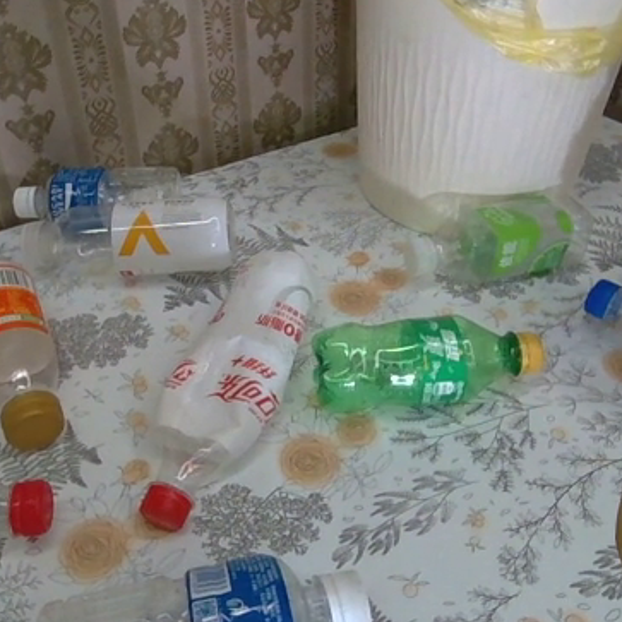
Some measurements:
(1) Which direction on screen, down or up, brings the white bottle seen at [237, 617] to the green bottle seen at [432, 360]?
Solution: Up.
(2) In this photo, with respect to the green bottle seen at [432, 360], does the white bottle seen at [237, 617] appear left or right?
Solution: Left.
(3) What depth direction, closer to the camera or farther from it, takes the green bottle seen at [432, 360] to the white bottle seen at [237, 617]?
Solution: Closer.
